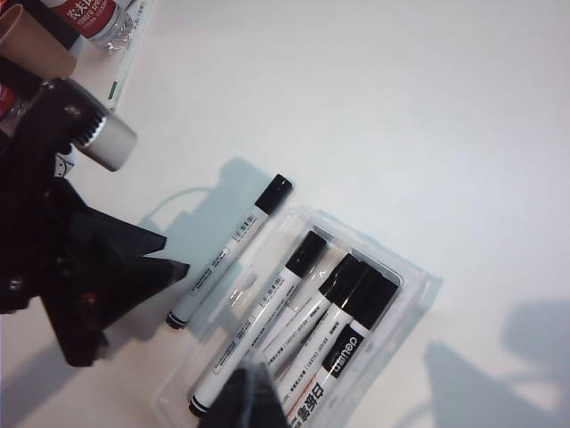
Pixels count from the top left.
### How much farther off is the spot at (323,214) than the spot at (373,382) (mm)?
It's 63 millimeters deeper.

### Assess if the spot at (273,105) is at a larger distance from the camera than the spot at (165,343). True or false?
True

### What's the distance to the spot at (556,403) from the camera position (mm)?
Somewhere near 194 millimeters.

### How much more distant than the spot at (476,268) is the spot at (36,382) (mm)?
The spot at (36,382) is 136 millimeters farther back.

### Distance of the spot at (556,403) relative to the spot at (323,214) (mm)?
That's roughly 173 millimeters.

